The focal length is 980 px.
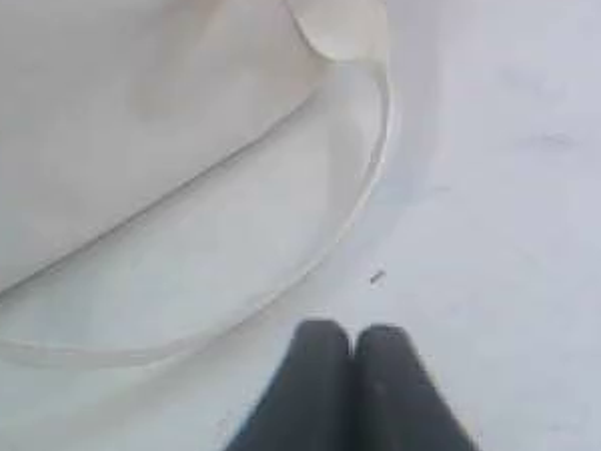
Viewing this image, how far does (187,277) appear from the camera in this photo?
0.362 metres

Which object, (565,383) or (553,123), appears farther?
(553,123)

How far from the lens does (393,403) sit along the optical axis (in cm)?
9.7

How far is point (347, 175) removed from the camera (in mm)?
401

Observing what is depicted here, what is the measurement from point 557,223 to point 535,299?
0.042 m

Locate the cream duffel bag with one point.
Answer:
(17,59)

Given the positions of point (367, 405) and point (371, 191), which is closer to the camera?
point (367, 405)

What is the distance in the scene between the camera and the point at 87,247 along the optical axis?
376 millimetres

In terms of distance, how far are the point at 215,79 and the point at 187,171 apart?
43 mm

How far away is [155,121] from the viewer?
378 millimetres

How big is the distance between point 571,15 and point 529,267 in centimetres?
18.7

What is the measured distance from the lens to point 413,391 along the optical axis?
0.327ft

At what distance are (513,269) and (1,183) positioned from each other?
18.0cm

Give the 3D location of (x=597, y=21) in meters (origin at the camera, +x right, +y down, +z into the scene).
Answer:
(0.149, -0.102, 0.482)

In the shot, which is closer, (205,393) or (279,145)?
(205,393)

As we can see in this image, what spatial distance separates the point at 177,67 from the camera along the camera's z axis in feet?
1.284

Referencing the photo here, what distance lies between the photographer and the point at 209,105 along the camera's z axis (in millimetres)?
402

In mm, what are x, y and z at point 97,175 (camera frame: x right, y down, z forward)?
(-72, -18, 354)
